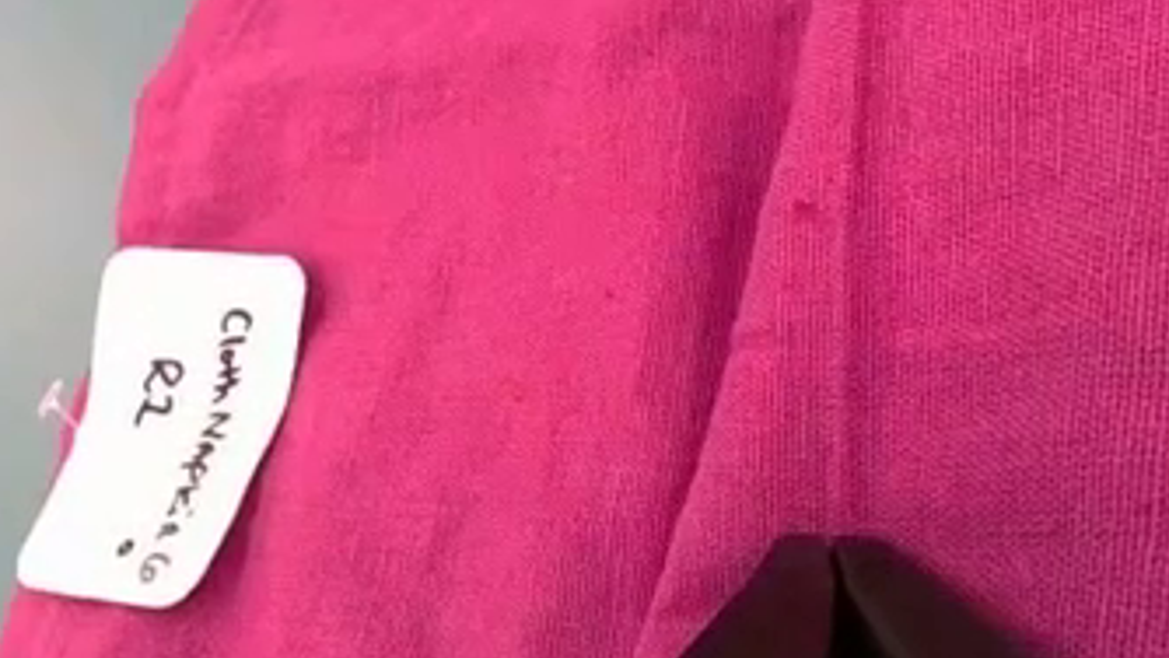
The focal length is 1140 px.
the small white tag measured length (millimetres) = 51
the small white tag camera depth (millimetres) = 162
